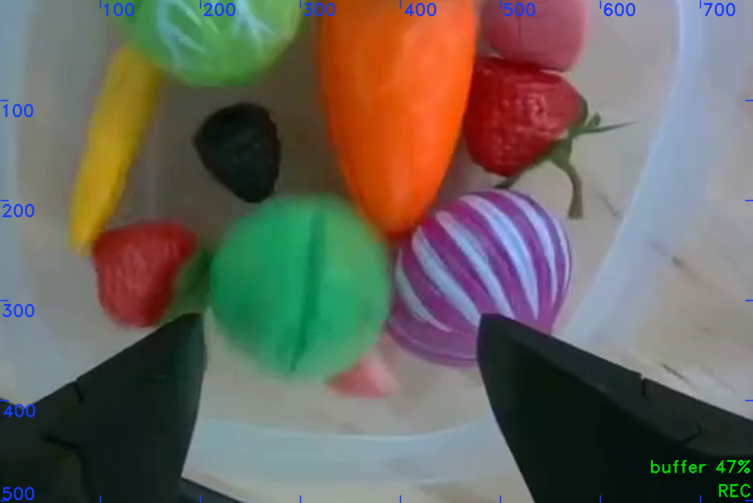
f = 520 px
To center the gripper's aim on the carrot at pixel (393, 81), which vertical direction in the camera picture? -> up
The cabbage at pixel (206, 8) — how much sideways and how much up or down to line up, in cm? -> 3.3 centimeters left, 6.6 centimeters up
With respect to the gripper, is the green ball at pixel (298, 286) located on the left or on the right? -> left
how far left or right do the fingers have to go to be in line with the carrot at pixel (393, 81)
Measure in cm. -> 1.0 centimeters right
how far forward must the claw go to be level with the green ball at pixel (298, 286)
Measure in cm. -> 2.1 centimeters
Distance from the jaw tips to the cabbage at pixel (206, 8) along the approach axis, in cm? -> 2.8 centimeters
